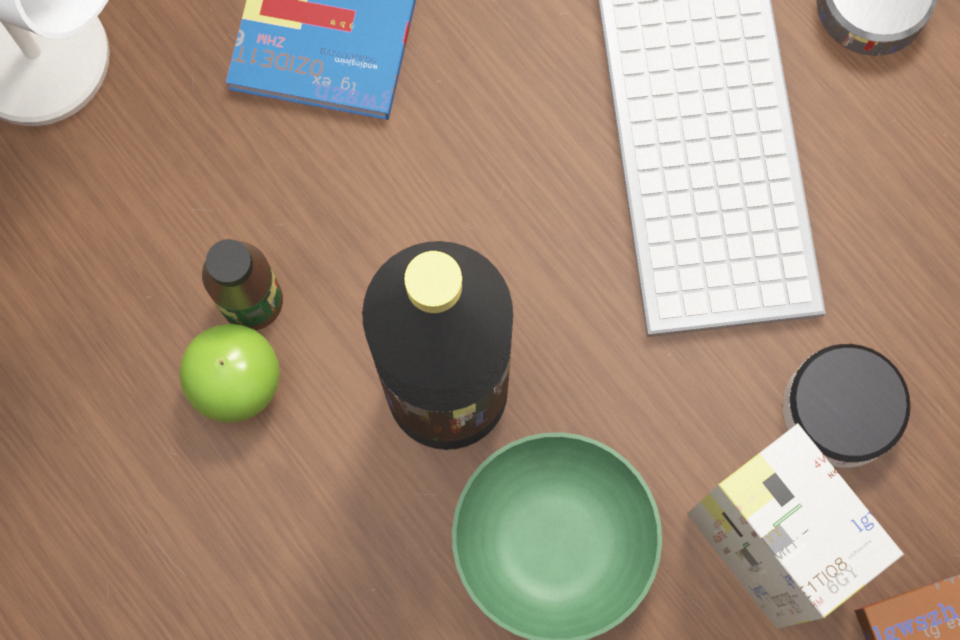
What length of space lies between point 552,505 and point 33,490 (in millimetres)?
371

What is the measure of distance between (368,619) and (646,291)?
1.010 ft

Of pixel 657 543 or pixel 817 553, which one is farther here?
pixel 657 543

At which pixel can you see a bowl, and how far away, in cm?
(556,537), 110.2 cm

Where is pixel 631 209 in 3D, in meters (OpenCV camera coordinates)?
(0.112, -0.082, 1.149)

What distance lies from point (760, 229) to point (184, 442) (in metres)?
0.45

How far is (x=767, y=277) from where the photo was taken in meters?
1.13

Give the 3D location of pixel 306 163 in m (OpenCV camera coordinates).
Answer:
(-0.131, -0.118, 1.172)

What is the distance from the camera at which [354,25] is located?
118.2 cm

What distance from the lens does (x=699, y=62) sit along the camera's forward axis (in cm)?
117.2

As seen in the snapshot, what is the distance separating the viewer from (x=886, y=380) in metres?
1.10

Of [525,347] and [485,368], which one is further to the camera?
[525,347]

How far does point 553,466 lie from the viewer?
110.6 centimetres

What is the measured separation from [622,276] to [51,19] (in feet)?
1.53

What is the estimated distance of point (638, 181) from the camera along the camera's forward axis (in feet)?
3.78

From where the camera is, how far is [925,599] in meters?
1.07

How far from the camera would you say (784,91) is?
1.17m

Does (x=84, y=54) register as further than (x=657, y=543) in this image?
Yes
